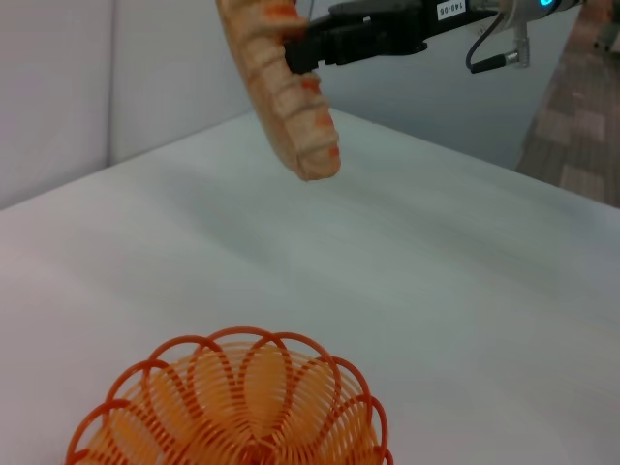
Q: Please tell me the depth of the surface at (83, 358) as seen from the camera.
A: 33.8 cm
Q: Kindly provide the distance between the surface at (83, 358) and the surface at (434, 346).
A: 23.0 cm
Q: The surface at (319, 450) is how far from the camera?
A: 29.8 cm
Q: Work out whether the surface at (434, 346) or the surface at (250, 393) is the more distant one.
A: the surface at (434, 346)
Q: distance from camera to the surface at (373, 108)?
A: 82.9 cm
